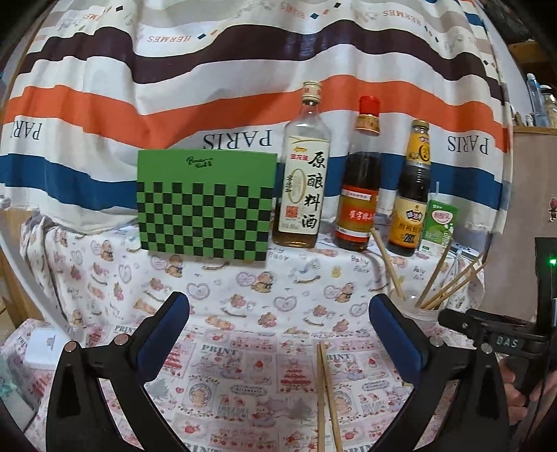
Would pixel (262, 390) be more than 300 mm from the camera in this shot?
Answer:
No.
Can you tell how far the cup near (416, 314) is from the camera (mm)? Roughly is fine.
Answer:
Approximately 246 mm.
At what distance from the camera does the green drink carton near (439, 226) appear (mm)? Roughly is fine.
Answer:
Approximately 333 mm.
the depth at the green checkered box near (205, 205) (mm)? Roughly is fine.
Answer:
Approximately 238 mm.
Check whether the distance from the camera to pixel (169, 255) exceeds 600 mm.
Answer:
No.
